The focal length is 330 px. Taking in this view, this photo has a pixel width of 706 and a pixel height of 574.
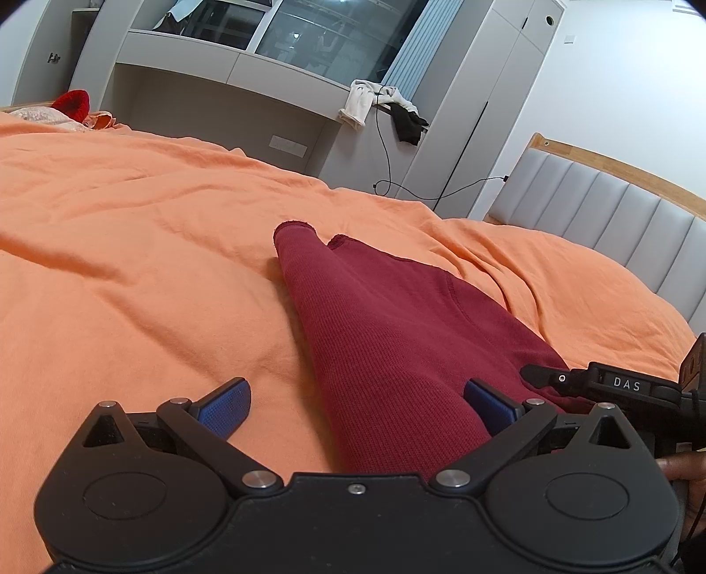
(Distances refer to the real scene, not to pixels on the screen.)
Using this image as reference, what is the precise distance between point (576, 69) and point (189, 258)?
7.908 feet

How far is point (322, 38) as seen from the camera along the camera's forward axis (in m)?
1.93

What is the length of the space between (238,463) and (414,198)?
202.2 centimetres

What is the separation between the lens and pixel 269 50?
1.84 m

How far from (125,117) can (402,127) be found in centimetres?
181.1

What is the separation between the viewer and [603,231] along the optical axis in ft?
3.27

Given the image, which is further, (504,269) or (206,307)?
(504,269)

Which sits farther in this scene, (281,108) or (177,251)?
(281,108)

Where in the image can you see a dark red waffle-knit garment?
(388, 335)

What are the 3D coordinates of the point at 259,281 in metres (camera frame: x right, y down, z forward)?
(-0.079, -0.019, 0.241)

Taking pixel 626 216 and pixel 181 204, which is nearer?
pixel 181 204

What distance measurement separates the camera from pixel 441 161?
72.97 inches

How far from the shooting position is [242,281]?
0.759 ft

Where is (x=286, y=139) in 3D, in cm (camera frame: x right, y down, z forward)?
(-53.7, -115.8, 202.1)

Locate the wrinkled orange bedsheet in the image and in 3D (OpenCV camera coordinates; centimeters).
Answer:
[132,247], at (-16.5, -4.3, 19.0)

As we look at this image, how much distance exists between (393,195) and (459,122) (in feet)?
2.11

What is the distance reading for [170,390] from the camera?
0.14 m

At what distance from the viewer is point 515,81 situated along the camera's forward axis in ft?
5.48

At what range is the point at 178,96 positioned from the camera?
1.61 meters
